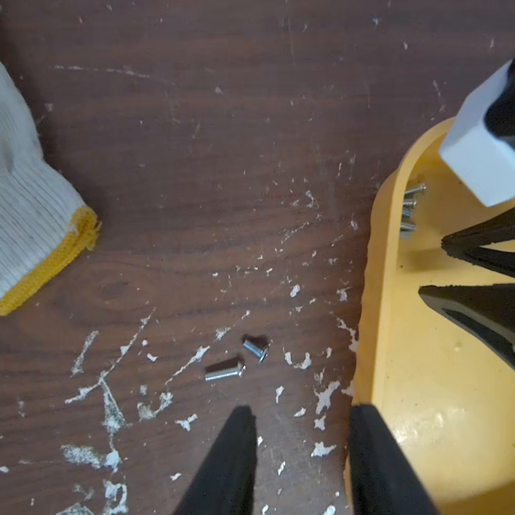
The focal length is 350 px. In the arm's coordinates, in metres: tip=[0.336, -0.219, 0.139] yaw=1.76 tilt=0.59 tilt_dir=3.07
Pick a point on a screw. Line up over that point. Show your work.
Screw: pixel (233, 370)
Spot straight below the gripper: (263, 332)
Offset right in the image ≈ -0.018 m
Offset up in the image ≈ -0.019 m
Image right, in the arm's axes = (cos(yaw), sin(yaw)) = (cos(1.76), sin(1.76)) = (-0.188, 0.982)
Image up, in the arm's axes = (-sin(yaw), cos(yaw)) = (-0.982, -0.188)
Move = offset right × image right + offset up × image up = -0.018 × (-0.188, 0.982) + (-0.019) × (-0.982, -0.188) = (0.022, -0.014) m
New position = tip + move = (0.336, -0.219) + (0.022, -0.014) = (0.358, -0.233) m
Length of the move = √(0.022² + (-0.014)²) = 0.026 m
Lined up already (within 0.02 m)? 0.026 ≥ 0.02, so no
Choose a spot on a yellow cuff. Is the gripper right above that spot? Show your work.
Yellow cuff: pixel (83, 231)
Spot straight below the gripper: (263, 332)
Offset right in the image ≈ -0.102 m
Offset up in the image ≈ 0.057 m
Image right, in the arm's axes = (cos(yaw), sin(yaw)) = (cos(1.76), sin(1.76)) = (-0.188, 0.982)
Image up, in the arm's axes = (-sin(yaw), cos(yaw)) = (-0.982, -0.188)
Move = offset right × image right + offset up × image up = -0.102 × (-0.188, 0.982) + 0.057 × (-0.982, -0.188) = (-0.037, -0.111) m
New position = tip + move = (0.336, -0.219) + (-0.037, -0.111) = (0.299, -0.330) m
Length of the move = √((-0.037)² + (-0.111)²) = 0.117 m
Lined up (within 0.02 m)? 0.117 ≥ 0.02, so no
